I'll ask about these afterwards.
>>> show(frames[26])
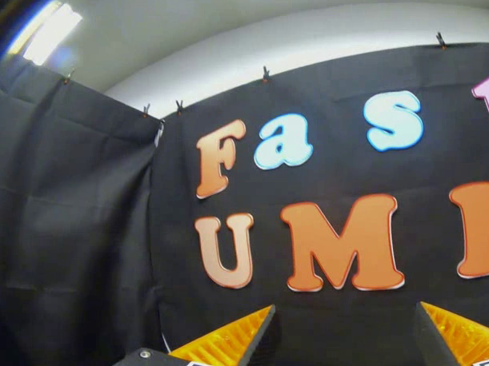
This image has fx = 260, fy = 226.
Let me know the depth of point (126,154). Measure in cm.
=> Around 135.8 centimetres.
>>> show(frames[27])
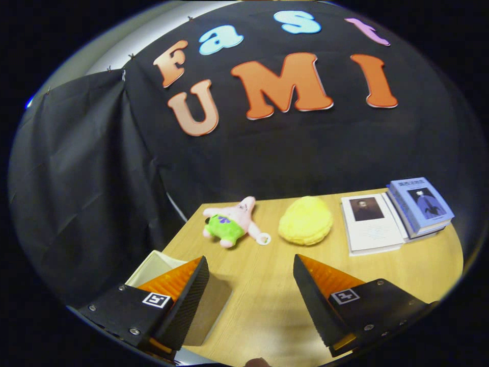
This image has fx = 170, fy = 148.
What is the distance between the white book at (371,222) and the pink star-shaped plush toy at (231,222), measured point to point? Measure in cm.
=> Around 45.8 centimetres.
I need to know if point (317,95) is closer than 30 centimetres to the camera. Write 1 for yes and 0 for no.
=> 0
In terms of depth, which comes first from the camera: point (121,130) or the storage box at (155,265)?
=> The storage box at (155,265).
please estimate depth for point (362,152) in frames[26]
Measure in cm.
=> Around 74.9 centimetres.
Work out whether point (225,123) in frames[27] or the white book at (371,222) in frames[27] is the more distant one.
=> Point (225,123) in frames[27].
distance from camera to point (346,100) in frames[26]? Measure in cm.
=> Around 83.3 centimetres.
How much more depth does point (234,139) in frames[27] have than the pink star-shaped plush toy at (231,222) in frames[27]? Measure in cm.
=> Around 24.7 centimetres.
